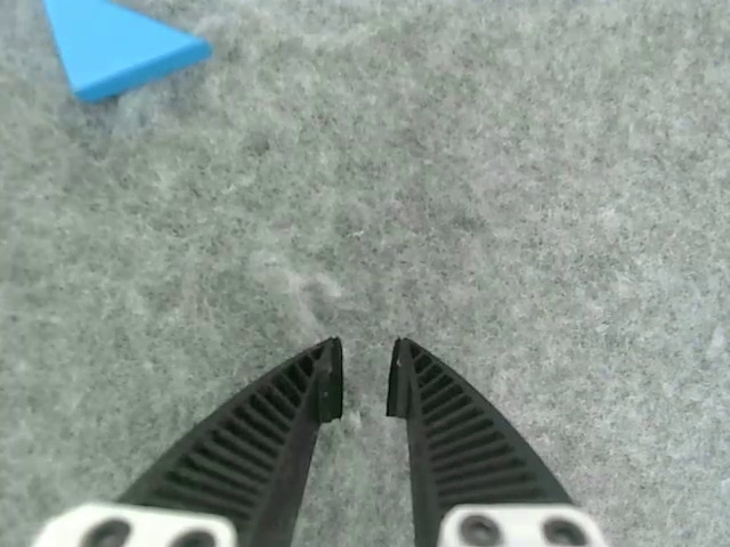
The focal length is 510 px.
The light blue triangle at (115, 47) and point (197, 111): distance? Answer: 0.025 meters.
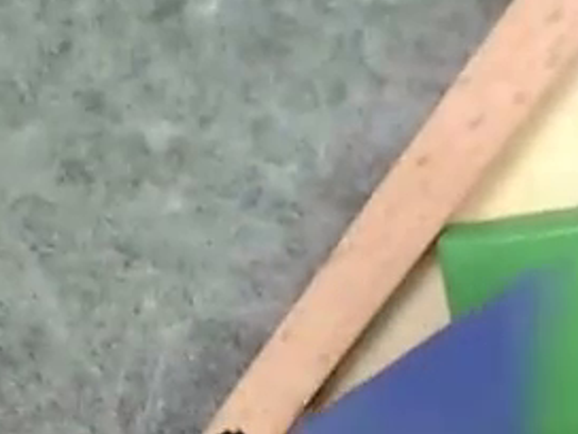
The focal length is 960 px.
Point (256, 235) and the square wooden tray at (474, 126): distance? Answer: 0.039 meters.
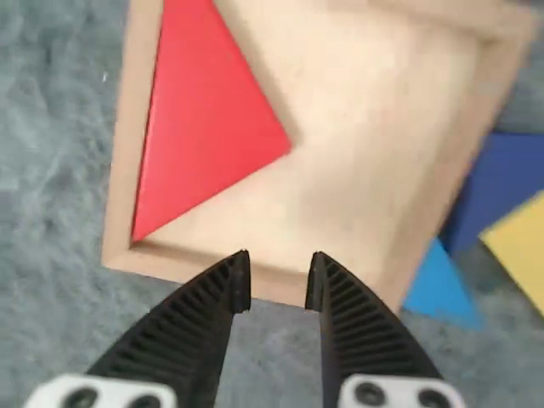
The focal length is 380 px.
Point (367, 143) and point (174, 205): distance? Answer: 0.074 meters.
